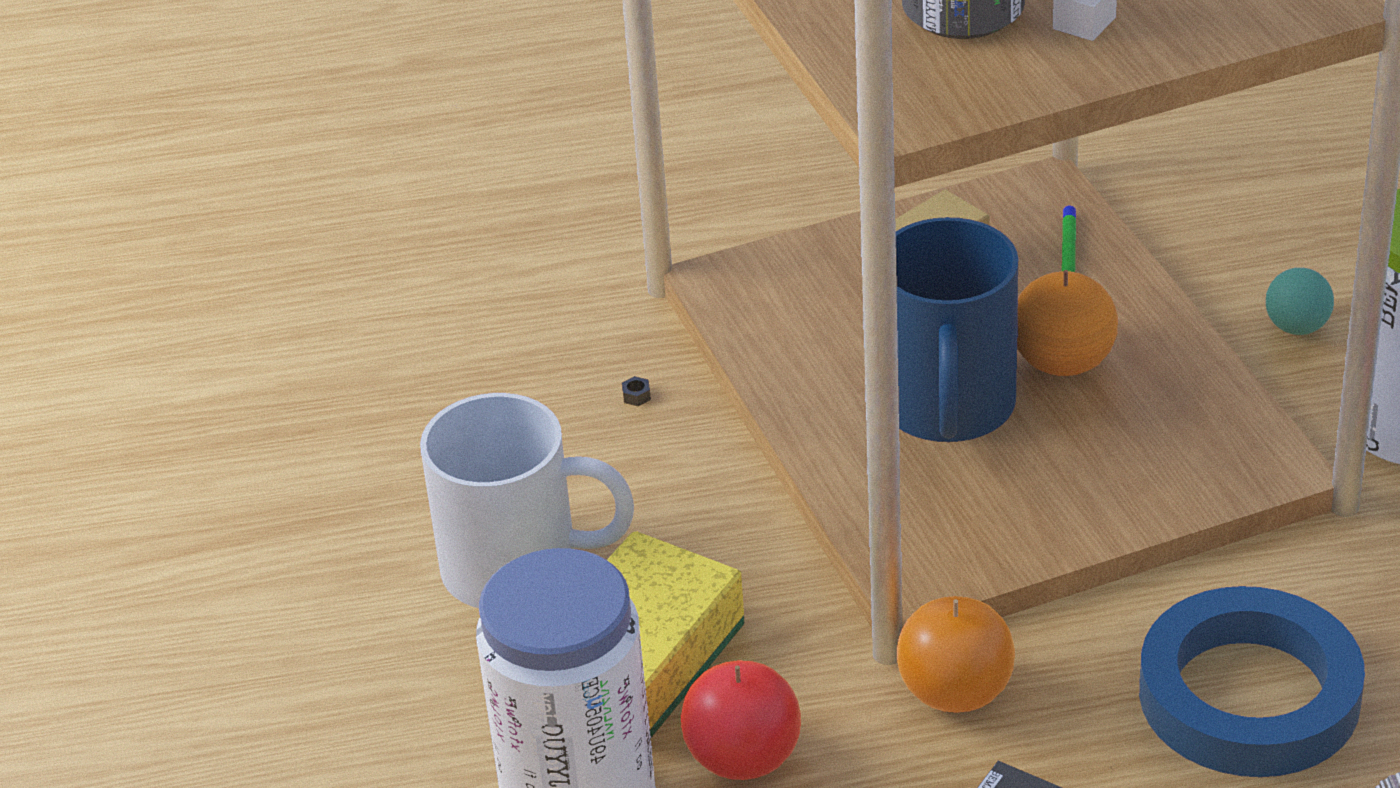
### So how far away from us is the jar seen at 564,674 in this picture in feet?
Somewhere near 4.5 feet.

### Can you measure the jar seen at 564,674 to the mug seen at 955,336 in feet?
Around 1.1 feet, point to point.

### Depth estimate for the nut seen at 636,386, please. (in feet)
Depth: 5.7 feet.

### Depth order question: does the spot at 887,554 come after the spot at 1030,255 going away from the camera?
no

